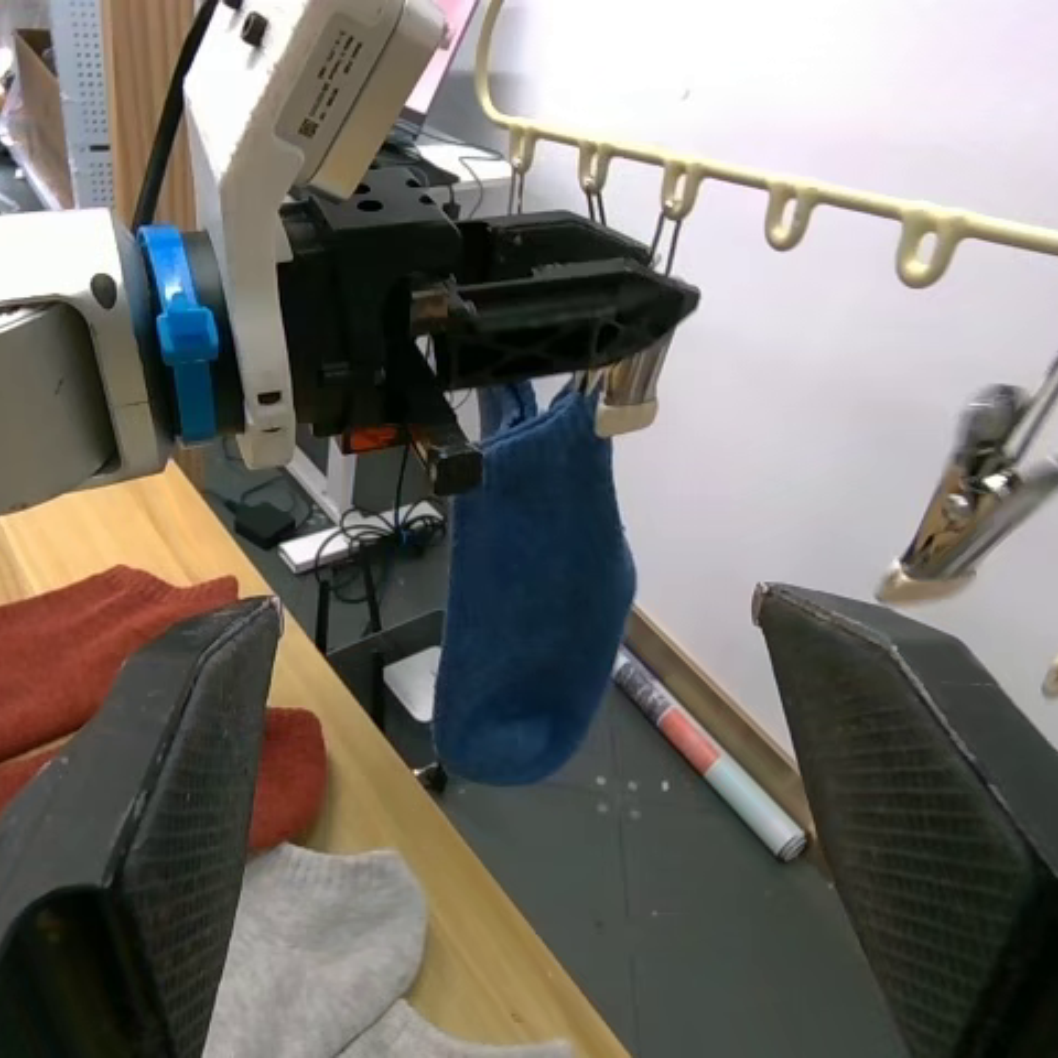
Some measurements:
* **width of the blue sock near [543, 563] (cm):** 7.2
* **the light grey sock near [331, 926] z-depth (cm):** 31.1
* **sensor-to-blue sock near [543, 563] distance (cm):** 32.0
